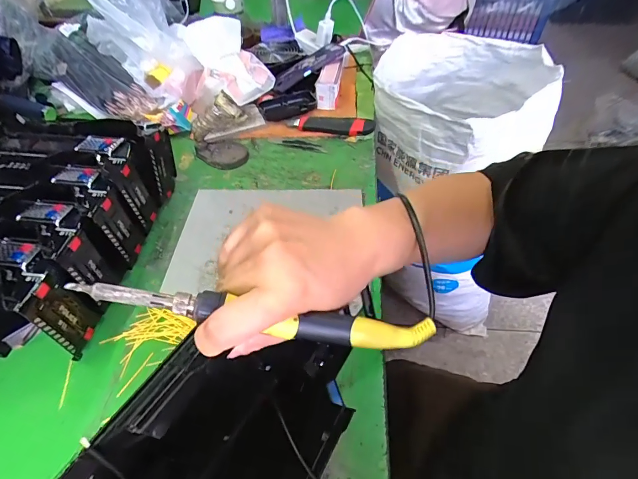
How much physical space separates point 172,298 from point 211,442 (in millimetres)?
145

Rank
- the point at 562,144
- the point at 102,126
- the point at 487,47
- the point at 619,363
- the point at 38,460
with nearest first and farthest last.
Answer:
1. the point at 619,363
2. the point at 38,460
3. the point at 102,126
4. the point at 487,47
5. the point at 562,144

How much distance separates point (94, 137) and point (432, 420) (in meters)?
0.535

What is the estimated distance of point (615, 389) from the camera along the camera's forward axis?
19.7cm

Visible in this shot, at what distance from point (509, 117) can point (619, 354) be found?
483mm

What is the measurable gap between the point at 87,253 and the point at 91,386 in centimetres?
14.0

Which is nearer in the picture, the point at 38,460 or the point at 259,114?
the point at 38,460

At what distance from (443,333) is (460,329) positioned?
5.7cm

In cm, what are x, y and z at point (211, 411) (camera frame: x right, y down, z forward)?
(-8.5, 13.7, 28.9)

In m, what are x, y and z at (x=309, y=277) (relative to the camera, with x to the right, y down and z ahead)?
(-0.005, 0.021, 0.199)

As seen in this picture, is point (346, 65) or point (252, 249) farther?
point (346, 65)

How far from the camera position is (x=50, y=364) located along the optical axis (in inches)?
15.50

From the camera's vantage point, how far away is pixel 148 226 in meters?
0.508

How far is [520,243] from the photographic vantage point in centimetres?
27.5

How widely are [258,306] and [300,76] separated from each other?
69.7cm

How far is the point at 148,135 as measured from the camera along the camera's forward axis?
496 millimetres

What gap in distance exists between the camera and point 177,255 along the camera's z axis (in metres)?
0.491

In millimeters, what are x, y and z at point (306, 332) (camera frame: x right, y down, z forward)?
(-7, 54, 211)

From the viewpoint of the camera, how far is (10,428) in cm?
35.4

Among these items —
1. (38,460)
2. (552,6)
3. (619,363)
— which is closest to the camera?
(619,363)

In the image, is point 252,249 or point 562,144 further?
point 562,144

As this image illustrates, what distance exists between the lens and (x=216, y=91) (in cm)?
69.0

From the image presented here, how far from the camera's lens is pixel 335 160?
0.627m
